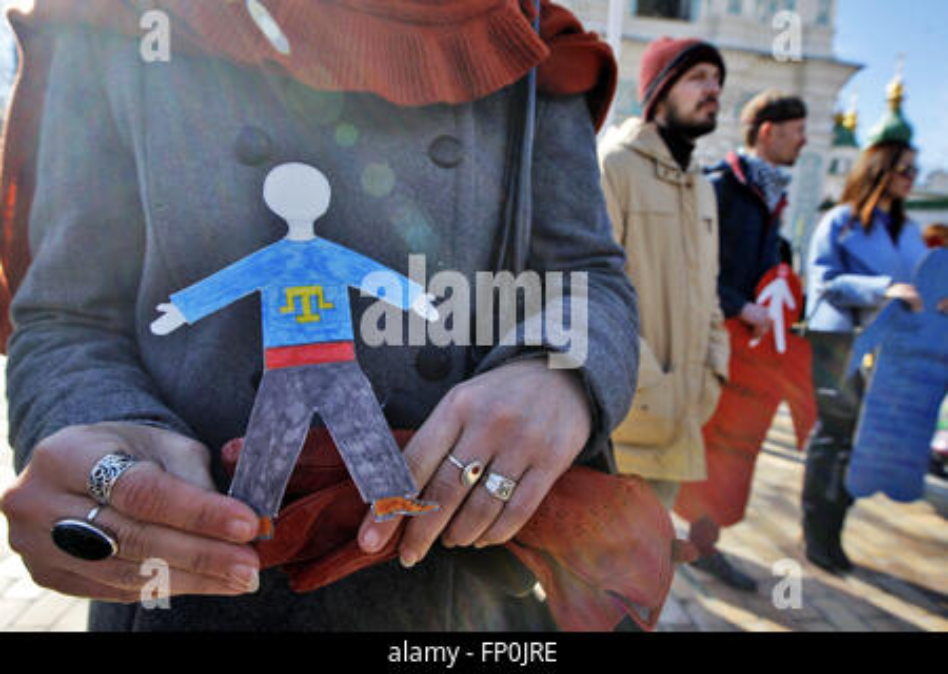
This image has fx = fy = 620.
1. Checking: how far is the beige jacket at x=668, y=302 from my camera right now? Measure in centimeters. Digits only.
155
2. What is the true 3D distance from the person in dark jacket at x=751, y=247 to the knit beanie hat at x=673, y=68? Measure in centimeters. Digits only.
61
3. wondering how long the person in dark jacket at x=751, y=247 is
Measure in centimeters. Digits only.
152
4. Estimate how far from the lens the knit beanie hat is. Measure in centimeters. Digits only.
165
